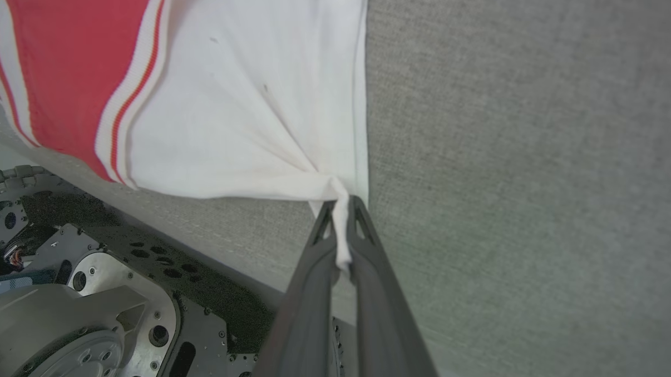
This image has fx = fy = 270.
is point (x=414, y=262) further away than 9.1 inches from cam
nope
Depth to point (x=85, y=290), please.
14.2 inches
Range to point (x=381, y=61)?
4.3 inches
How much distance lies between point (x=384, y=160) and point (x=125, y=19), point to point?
5.7 inches
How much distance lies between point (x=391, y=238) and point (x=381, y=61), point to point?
2.8 inches
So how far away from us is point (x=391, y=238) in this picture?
4.4 inches
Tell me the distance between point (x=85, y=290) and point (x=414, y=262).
18.3 inches
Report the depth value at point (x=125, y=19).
5.1 inches
